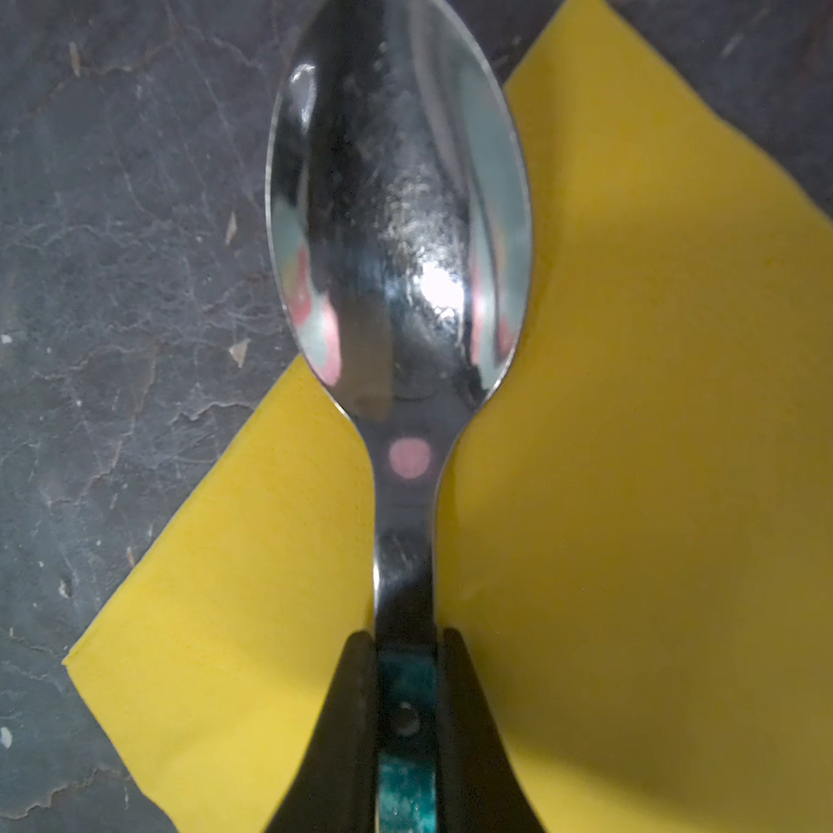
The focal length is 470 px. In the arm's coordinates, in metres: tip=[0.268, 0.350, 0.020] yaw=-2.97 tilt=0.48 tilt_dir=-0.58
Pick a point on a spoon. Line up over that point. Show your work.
Spoon: at (399, 203)
Spot straight below the gripper: (402, 665)
Error right in the image ≈ 0.003 m
Error up in the image ≈ 0.081 m
Image right, in the arm's axes = (cos(yaw), sin(yaw)) = (cos(-2.97), sin(-2.97)) = (-0.985, -0.171)
Image up, in the arm's axes = (-sin(yaw), cos(yaw)) = (0.171, -0.985)
Move = error right × image right + error up × image up = 0.003 × (-0.985, -0.171) + 0.081 × (0.171, -0.985) = (0.011, -0.080) m
Target = tip + move = (0.268, 0.350) + (0.011, -0.080) = (0.279, 0.270) m
Distance to move = √(0.011² + (-0.080)²) = 0.081 m
Lined up before moving (within 0.02 m)? 0.081 ≥ 0.02, so no
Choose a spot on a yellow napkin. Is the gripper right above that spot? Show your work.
Yellow napkin: at (764, 518)
Spot straight below the gripper: (402, 665)
Error right in the image ≈ 0.060 m
Error up in the image ≈ 0.034 m
Image right, in the arm's axes = (cos(yaw), sin(yaw)) = (cos(-2.97), sin(-2.97)) = (-0.985, -0.171)
Image up, in the arm's axes = (-sin(yaw), cos(yaw)) = (0.171, -0.985)
Move = error right × image right + error up × image up = 0.060 × (-0.985, -0.171) + 0.034 × (0.171, -0.985) = (-0.053, -0.044) m
Target = tip + move = (0.268, 0.350) + (-0.053, -0.044) = (0.215, 0.306) m
Distance to move = √((-0.053)² + (-0.044)²) = 0.069 m
Lined up (within 0.02 m)? 0.069 ≥ 0.02, so no
